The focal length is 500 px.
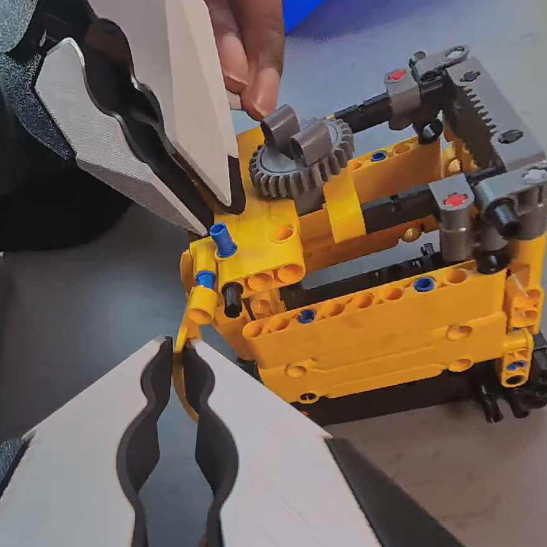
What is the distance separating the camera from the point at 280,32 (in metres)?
0.205

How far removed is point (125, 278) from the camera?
1.030ft

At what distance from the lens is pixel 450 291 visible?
0.145 m

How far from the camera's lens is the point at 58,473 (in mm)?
76

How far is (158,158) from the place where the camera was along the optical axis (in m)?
0.169

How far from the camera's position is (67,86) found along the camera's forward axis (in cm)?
18.9

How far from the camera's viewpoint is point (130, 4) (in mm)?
170
